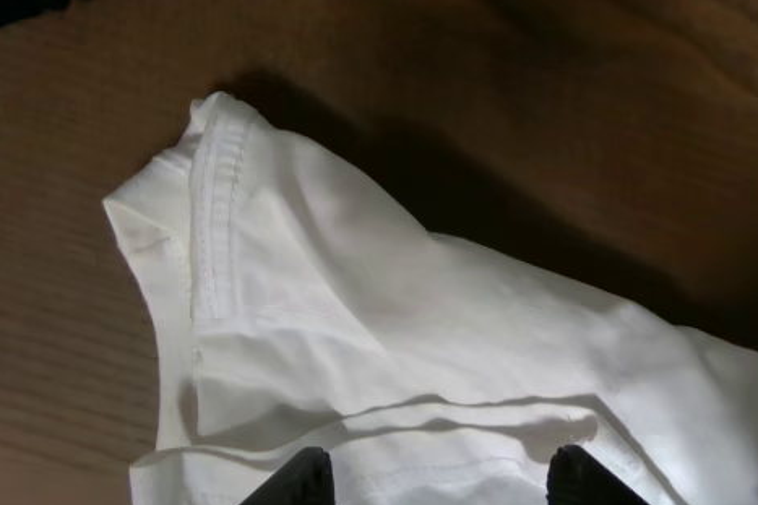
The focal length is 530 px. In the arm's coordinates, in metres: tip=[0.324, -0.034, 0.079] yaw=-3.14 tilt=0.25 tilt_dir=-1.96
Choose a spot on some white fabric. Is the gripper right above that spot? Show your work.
White fabric: pixel (364, 340)
Going straight down, the gripper lands at: (418, 347)
Error right in the image ≈ -0.016 m
Error up in the image ≈ 0.002 m
Image right, in the arm's axes = (cos(yaw), sin(yaw)) = (cos(-3.14), sin(-3.14)) = (-1.000, -0.002)
Image up, in the arm's axes = (-sin(yaw), cos(yaw)) = (0.002, -1.000)
Move = error right · image right + error up · image up = -0.016 · (-1.000, -0.002) + 0.002 · (0.002, -1.000) = (0.016, -0.002) m
New position = tip + move = (0.324, -0.034) + (0.016, -0.002) = (0.340, -0.036) m
Distance to move = √(0.016² + (-0.002)²) = 0.016 m
Lined up (within 0.02 m)? 0.016 < 0.02, so yes
